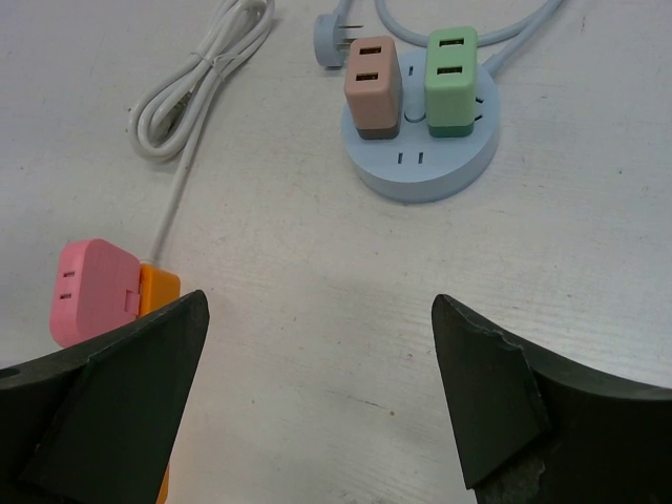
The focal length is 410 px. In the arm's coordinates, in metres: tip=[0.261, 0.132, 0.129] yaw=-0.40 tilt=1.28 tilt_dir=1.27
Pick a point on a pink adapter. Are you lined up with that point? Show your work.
Pink adapter: pixel (97, 293)
Going straight down, the gripper lands at: (384, 350)
Error right in the picture ≈ -0.152 m
Error up in the picture ≈ 0.027 m
Picture right, in the arm's axes = (cos(yaw), sin(yaw)) = (cos(-0.40), sin(-0.40)) = (0.921, -0.389)
Picture up, in the arm's axes = (-sin(yaw), cos(yaw)) = (0.389, 0.921)
Move = error right × picture right + error up × picture up = -0.152 × (0.921, -0.389) + 0.027 × (0.389, 0.921) = (-0.129, 0.084) m
Goal = tip + move = (0.261, 0.132) + (-0.129, 0.084) = (0.132, 0.216) m
Length of the move = √((-0.129)² + 0.084²) = 0.154 m
Lined up (within 0.02 m)? 0.154 ≥ 0.02, so no
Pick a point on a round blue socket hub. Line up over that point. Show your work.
Round blue socket hub: pixel (416, 167)
Going straight down, the gripper lands at: (384, 350)
Error right in the picture ≈ 0.030 m
Error up in the picture ≈ 0.103 m
Picture right, in the arm's axes = (cos(yaw), sin(yaw)) = (cos(-0.40), sin(-0.40)) = (0.921, -0.389)
Picture up, in the arm's axes = (-sin(yaw), cos(yaw)) = (0.389, 0.921)
Move = error right × picture right + error up × picture up = 0.030 × (0.921, -0.389) + 0.103 × (0.389, 0.921) = (0.068, 0.083) m
Goal = tip + move = (0.261, 0.132) + (0.068, 0.083) = (0.329, 0.215) m
Length of the move = √(0.068² + 0.083²) = 0.107 m
Already lined up (within 0.02 m)? 0.107 ≥ 0.02, so no
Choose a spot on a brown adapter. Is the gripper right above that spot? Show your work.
Brown adapter: pixel (374, 93)
Going straight down, the gripper lands at: (384, 350)
Error right in the picture ≈ 0.016 m (as if seen from straight overhead; perspective puts the point's pixel left of the landing spot)
Error up in the picture ≈ 0.125 m
Picture right, in the arm's axes = (cos(yaw), sin(yaw)) = (cos(-0.40), sin(-0.40)) = (0.921, -0.389)
Picture up, in the arm's axes = (-sin(yaw), cos(yaw)) = (0.389, 0.921)
Move = error right × picture right + error up × picture up = 0.016 × (0.921, -0.389) + 0.125 × (0.389, 0.921) = (0.063, 0.109) m
Goal = tip + move = (0.261, 0.132) + (0.063, 0.109) = (0.324, 0.241) m
Length of the move = √(0.063² + 0.109²) = 0.126 m
Lined up (within 0.02 m)? 0.126 ≥ 0.02, so no
